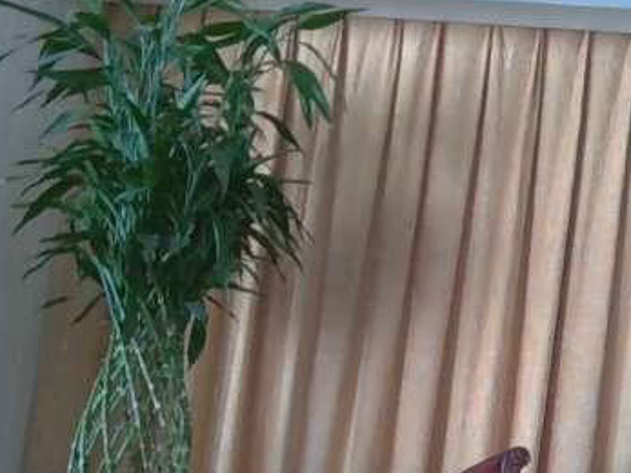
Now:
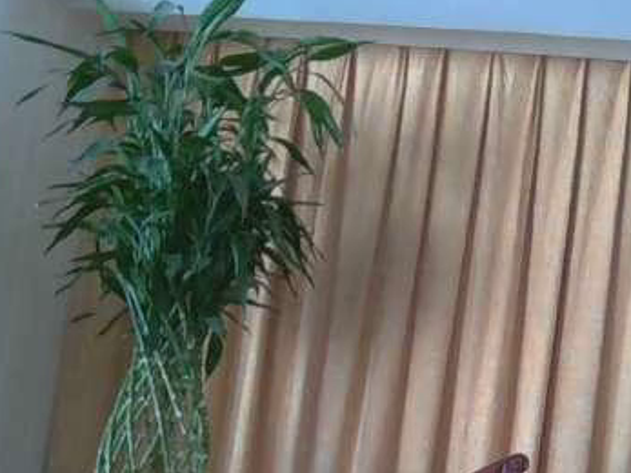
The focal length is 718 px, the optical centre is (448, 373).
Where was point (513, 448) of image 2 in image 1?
[513, 441]
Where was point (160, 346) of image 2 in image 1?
[138, 333]
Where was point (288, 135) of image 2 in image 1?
[275, 110]
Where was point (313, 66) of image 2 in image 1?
[302, 36]
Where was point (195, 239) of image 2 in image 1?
[174, 218]
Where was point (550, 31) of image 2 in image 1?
[552, 1]
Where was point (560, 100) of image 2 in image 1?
[563, 75]
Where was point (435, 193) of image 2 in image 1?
[431, 174]
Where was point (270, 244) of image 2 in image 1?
[255, 225]
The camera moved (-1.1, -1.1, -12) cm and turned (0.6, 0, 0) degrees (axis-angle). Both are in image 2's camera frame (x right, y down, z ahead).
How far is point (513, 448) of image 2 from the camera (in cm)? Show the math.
Match in image 1: (513, 441)
Lens distortion: small
With the camera's turn undone = (513, 441) rotated by (-0.6, 0, 0) degrees = (513, 449)
Parallax in y = 449 − 448 = 1 px, too small to triangulate
Depth by eye ≈ 255.3 cm
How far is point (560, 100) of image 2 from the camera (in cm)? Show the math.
Match in image 1: (563, 75)
Lens distortion: small
With the camera's turn undone = (563, 75) rotated by (-0.6, 0, 0) degrees = (563, 84)
Parallax in y = 84 − 100 = -16 px
Pixels from centre = 84 − 373 = -289 px
Depth = (focal length × move down − pixels from centre × move ahead) ÷ parallax = (718 × (-1.1) − (-289) × (-12)) ÷ (-16) = (-789.8 − 3468) ÷ (-16) = -4257.8 ÷ (-16) = 266.1 cm
